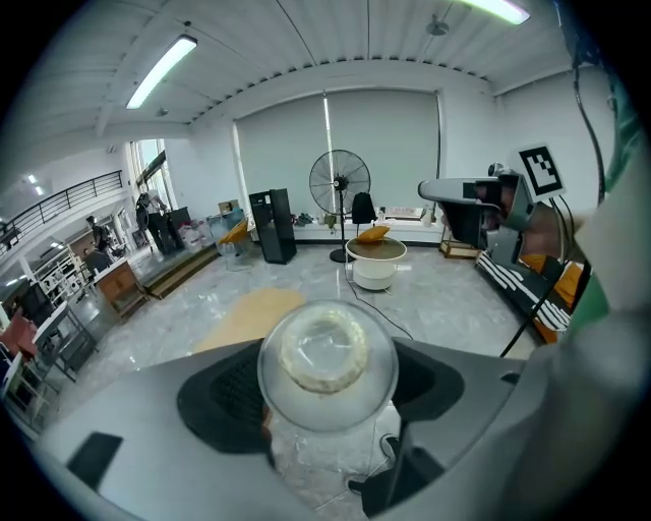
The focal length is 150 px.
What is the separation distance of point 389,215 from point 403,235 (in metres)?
0.46

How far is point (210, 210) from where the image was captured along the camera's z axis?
307.2cm

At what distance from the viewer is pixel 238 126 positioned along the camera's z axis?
2.24m

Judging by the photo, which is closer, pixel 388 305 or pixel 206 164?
pixel 388 305

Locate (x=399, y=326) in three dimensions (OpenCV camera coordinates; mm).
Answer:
(649, 569, 1199)

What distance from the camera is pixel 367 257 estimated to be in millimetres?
1360

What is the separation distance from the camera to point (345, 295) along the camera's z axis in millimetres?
1623

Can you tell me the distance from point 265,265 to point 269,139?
2.29 m

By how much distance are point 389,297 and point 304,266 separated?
4.109ft

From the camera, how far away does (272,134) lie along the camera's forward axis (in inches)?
88.81

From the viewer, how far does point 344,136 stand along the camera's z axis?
2.11 metres

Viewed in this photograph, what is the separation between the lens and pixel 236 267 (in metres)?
2.42

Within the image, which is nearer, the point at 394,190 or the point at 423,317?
the point at 423,317

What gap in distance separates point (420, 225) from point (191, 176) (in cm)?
501.8

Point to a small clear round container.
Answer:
(327,368)

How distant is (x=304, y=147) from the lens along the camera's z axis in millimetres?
2288

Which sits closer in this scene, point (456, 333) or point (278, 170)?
point (456, 333)

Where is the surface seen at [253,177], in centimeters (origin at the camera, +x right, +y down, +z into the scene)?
(-140.6, -166.0, 270.5)
